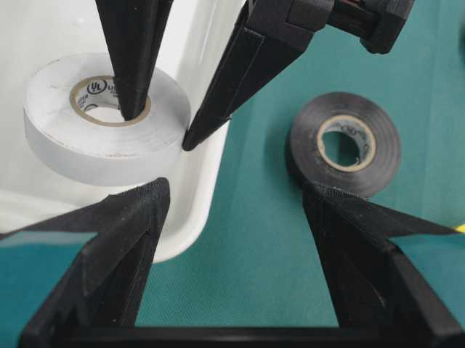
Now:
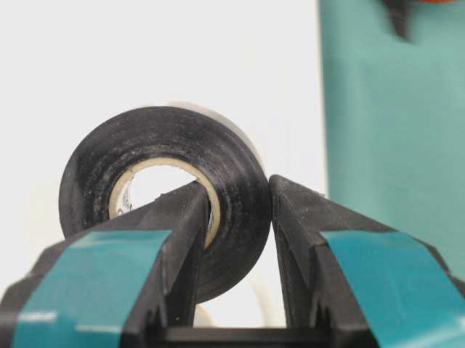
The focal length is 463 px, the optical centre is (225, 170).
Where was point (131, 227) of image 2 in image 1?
on the gripper
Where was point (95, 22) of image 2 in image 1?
out of view
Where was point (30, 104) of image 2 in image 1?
out of view
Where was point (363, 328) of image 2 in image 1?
on the gripper
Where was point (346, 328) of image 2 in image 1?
on the gripper
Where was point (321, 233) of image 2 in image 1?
on the gripper
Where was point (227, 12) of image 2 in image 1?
out of view
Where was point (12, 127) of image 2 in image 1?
out of view
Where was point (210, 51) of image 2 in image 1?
out of view
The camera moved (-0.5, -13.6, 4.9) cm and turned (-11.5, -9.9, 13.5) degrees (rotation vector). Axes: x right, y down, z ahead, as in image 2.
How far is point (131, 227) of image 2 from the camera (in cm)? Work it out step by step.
Match in image 1: it moves with the camera, so can't triangulate
Depth by eye ≈ 10.6 cm
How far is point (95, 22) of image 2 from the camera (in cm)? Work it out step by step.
Match in image 1: out of view, so can't triangulate
Depth by eye ≈ 25.3 cm
